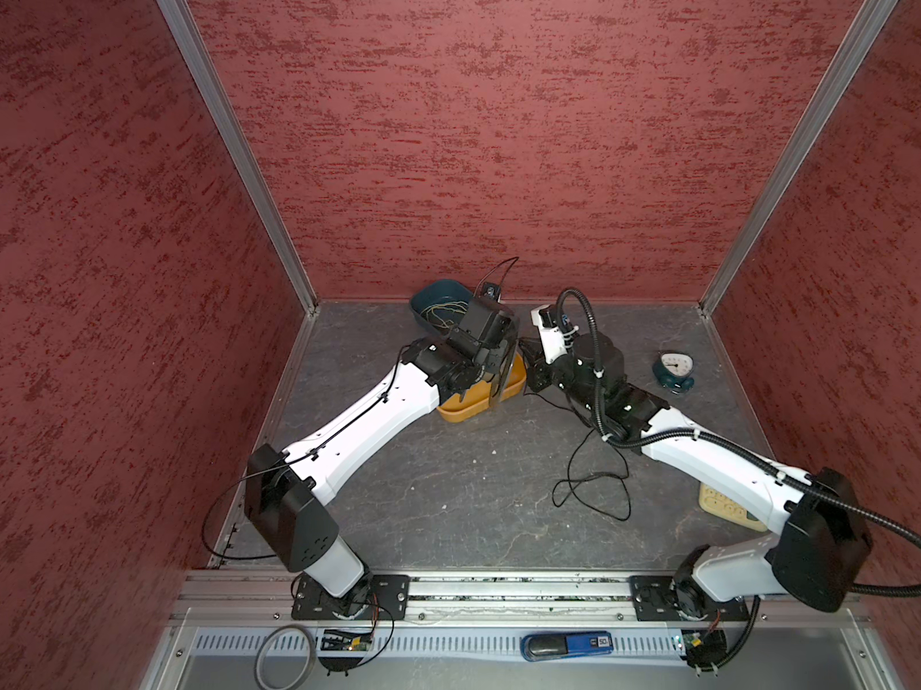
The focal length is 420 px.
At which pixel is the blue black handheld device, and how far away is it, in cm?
(534, 647), 66.7 cm
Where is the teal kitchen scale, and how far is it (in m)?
(673, 370), 1.038 m
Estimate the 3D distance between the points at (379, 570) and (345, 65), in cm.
97.1
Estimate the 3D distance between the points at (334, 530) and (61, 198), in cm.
56.0
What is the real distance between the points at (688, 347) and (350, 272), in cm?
97.3
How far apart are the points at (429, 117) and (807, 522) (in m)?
0.89
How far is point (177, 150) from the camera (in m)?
0.75
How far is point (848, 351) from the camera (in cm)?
78.7
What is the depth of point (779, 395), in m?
0.97
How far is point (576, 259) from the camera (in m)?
1.14
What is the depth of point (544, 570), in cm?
79.5
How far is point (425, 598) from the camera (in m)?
0.77
